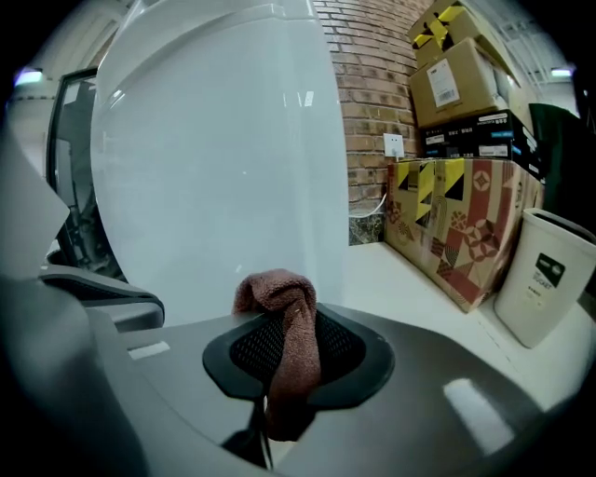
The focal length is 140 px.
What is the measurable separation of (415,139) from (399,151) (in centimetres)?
11.0

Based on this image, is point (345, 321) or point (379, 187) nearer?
point (345, 321)

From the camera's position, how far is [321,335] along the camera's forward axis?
87 mm

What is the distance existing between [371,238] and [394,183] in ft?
0.739

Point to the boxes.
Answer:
(465,224)

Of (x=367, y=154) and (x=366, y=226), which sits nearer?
(x=367, y=154)

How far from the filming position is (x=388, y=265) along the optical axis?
399 millimetres

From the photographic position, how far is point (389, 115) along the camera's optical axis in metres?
0.377

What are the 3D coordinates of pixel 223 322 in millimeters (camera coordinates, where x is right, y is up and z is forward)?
(-42, -48, 64)

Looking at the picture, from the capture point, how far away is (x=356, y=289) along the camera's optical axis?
13.35 inches

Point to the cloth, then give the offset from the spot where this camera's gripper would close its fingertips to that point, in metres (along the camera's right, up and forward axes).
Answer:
(300,350), offset (0.007, -0.027, -0.026)

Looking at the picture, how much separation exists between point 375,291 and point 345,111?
577 mm

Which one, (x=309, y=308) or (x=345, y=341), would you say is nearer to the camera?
(x=345, y=341)

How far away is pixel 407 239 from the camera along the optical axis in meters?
0.388

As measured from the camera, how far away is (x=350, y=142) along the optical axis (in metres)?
0.425

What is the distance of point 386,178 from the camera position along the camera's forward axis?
1.530 feet

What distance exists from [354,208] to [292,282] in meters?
0.495

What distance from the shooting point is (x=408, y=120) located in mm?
377

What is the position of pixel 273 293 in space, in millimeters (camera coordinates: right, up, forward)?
(-16, -36, 82)

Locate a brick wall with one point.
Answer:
(373, 92)
